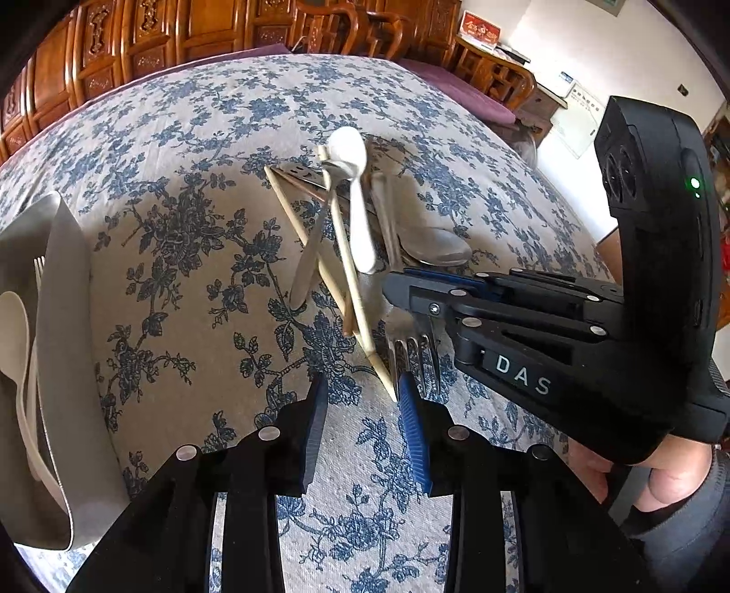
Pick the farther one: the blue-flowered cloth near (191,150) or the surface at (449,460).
The blue-flowered cloth near (191,150)
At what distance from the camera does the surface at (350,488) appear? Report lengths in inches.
4.6 in
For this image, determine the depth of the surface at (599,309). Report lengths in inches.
3.7 in
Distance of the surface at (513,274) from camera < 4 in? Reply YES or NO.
NO
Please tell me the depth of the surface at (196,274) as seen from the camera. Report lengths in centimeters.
14.5 cm
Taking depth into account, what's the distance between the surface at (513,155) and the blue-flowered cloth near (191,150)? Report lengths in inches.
16.9 in
